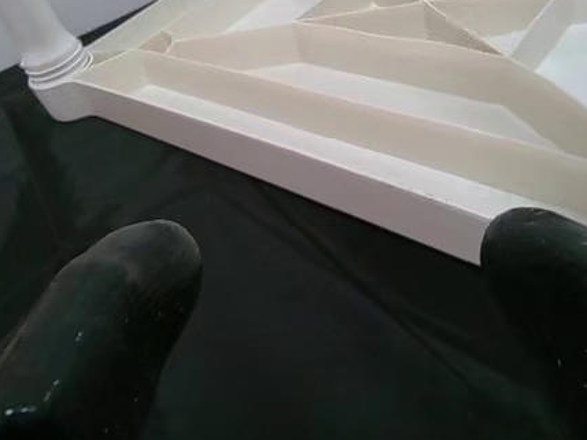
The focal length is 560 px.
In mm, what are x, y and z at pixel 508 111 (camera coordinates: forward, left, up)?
(287, -112, 56)

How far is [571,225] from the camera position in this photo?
85 millimetres

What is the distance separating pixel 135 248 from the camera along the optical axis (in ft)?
0.271

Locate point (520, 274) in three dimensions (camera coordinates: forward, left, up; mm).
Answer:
(89, -36, -9)

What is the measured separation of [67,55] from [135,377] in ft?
1.223

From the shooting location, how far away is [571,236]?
0.081 meters

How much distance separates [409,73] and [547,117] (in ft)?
0.287

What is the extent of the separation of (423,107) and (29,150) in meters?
0.287

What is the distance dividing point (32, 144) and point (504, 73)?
1.092 ft

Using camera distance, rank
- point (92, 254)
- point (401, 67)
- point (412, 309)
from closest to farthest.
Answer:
point (92, 254)
point (412, 309)
point (401, 67)

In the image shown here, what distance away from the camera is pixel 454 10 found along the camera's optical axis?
1.154 feet

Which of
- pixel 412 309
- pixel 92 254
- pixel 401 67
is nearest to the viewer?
pixel 92 254

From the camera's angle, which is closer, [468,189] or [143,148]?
[468,189]

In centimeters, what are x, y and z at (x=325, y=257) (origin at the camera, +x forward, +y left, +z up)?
(27.0, -1.6, -1.8)

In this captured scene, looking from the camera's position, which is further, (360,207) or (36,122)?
(36,122)

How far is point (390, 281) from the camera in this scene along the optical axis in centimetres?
24.9

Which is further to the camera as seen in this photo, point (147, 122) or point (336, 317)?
point (147, 122)

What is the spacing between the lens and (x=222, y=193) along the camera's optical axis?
320mm

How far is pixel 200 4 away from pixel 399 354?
13.61 inches

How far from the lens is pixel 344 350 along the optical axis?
231 millimetres

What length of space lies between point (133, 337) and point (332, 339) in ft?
0.568

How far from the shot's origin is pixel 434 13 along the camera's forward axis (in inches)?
13.20

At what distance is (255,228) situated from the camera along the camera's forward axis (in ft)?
0.966
